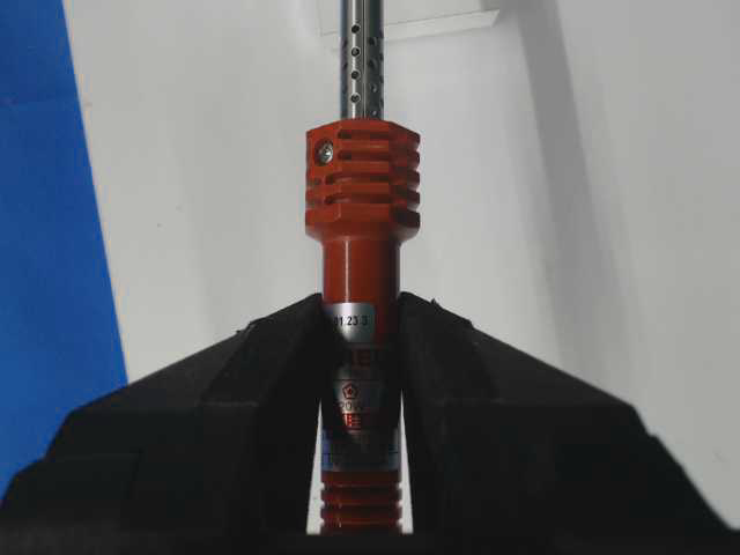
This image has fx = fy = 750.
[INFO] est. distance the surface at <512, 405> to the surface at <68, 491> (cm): 5
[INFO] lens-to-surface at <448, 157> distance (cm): 25
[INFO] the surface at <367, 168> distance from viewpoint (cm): 15
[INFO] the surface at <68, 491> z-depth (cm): 7
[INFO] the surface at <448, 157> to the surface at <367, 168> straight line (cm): 11
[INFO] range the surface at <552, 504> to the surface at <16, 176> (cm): 25
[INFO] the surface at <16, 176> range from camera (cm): 26
